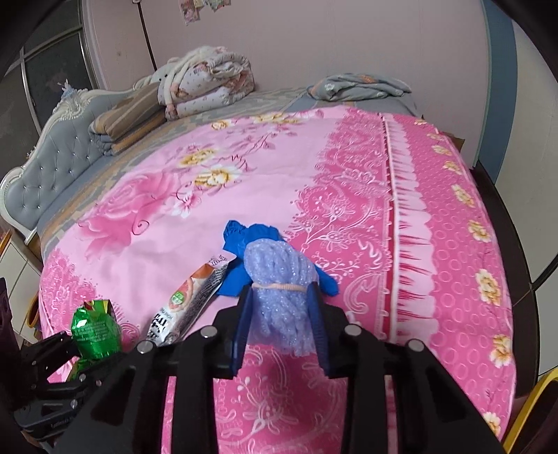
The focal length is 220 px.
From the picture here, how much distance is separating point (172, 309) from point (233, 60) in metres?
1.670

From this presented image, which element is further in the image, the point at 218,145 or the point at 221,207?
the point at 218,145

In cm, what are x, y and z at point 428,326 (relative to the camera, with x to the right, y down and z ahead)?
(13.2, 7.9, 14.4)

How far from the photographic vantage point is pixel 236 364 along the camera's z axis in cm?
6.7

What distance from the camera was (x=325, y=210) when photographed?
0.273 metres

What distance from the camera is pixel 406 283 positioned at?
0.182 m

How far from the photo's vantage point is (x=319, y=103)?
86.2 cm

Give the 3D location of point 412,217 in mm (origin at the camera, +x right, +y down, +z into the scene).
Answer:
(171, -26, 237)

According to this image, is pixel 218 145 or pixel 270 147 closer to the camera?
pixel 270 147

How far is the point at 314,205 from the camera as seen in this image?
282 millimetres

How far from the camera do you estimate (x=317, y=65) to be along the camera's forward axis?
3.783 feet

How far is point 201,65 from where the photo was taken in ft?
3.106

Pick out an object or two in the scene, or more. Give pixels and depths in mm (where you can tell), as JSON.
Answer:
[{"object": "blue glove", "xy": [244, 237]}, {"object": "padded headboard", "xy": [52, 163]}, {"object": "long white snack wrapper", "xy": [188, 300], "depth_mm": 177}, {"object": "grey garment", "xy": [359, 85], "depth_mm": 822}]

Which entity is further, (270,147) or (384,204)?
(270,147)

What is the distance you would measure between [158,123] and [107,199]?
1.285m

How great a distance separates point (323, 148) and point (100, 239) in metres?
0.480

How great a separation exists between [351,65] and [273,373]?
1.656 metres

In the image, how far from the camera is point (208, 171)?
0.408 m
